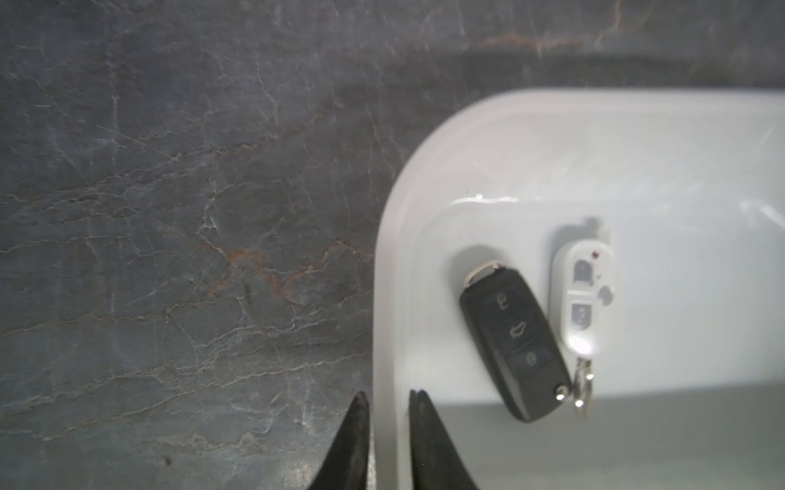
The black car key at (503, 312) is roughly 3.4 centimeters across.
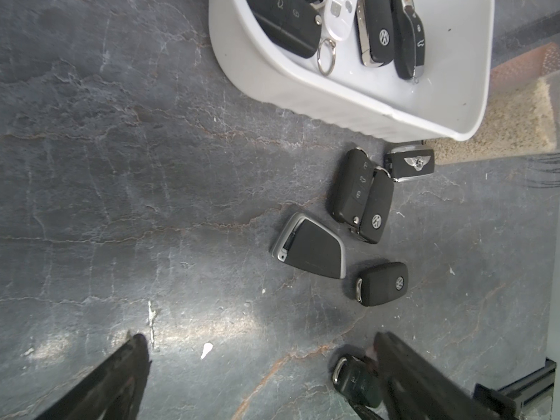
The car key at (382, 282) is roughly 3.6 centimeters across.
